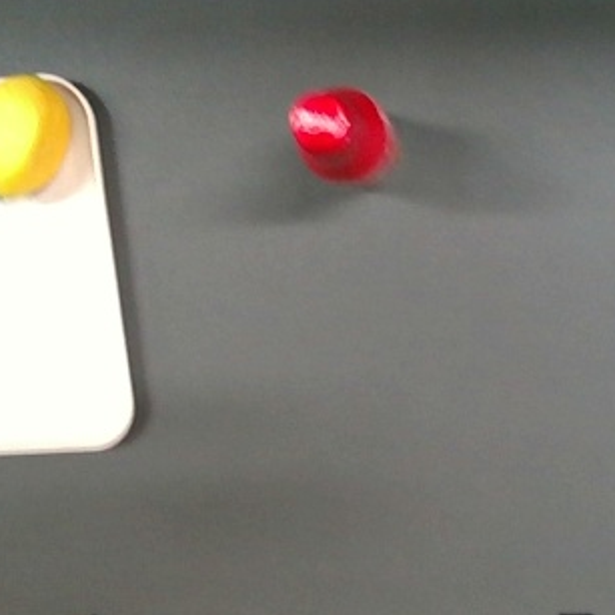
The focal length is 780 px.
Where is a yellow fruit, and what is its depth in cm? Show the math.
Pixel: (25, 121)
Opposite edges: (22, 77), (22, 195)
Size in pixels = 195 - 77 = 118 px
Physical size ≈ 7.4 cm
Distance from the camera = focal length × physical size / size in pixels = 780 × 7.4 / 118 = 48.9 cm
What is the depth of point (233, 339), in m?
0.549
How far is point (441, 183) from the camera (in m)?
0.518
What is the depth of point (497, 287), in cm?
52.9
